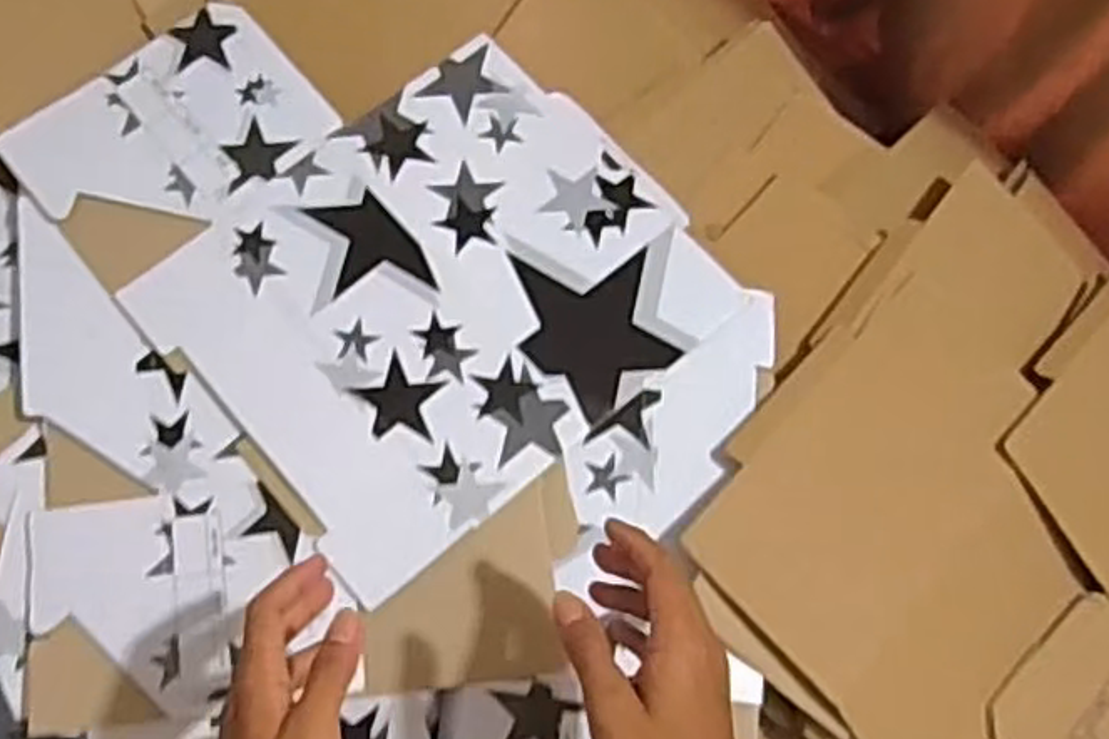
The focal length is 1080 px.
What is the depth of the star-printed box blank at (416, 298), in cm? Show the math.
Opposite edges: (337, 129), (662, 536)
Actual size ≈ 35.0 cm
Apparent size = √((662 − 337)² + (536 − 129)²) = 521 px
Depth = focal length × actual size ÷ apparent size = 1080 × 35.0 ÷ 521 = 72.6 cm
